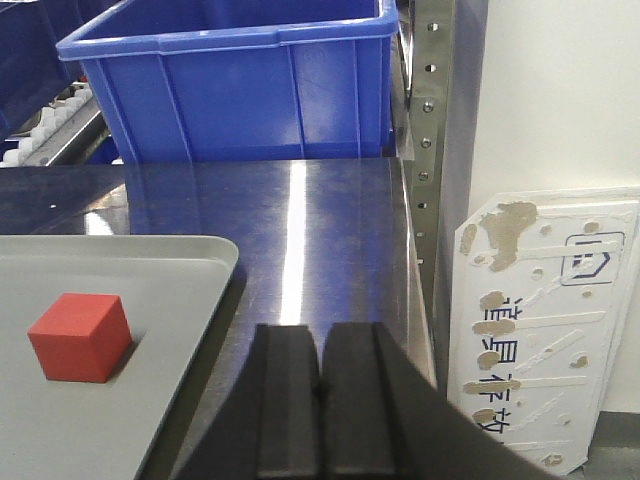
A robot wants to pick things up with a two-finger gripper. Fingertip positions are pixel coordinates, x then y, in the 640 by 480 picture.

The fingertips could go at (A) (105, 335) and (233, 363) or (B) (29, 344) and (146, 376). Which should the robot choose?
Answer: B

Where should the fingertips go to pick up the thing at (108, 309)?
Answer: [[3, 386], [169, 337]]

